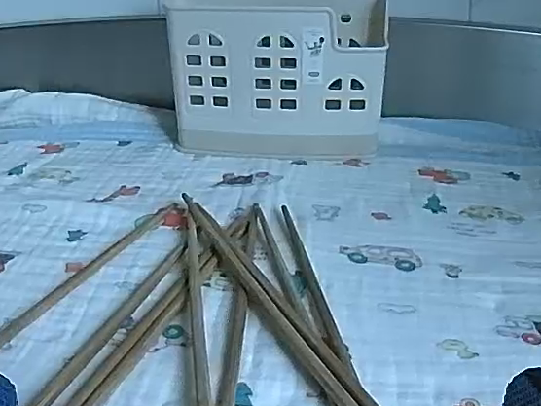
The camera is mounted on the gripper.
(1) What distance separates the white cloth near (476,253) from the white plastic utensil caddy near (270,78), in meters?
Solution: 0.232m.
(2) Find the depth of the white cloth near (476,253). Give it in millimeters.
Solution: 399mm.
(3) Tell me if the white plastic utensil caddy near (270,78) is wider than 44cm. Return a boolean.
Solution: False
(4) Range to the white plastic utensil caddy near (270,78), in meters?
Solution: 0.513m.
